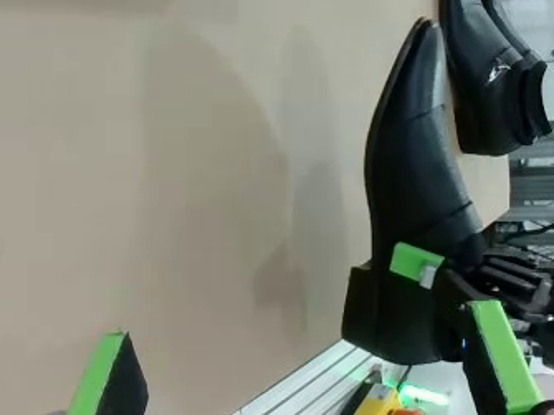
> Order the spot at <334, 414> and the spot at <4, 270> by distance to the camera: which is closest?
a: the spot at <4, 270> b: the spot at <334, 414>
a
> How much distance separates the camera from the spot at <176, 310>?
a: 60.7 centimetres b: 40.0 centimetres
b
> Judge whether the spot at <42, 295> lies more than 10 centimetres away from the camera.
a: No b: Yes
b
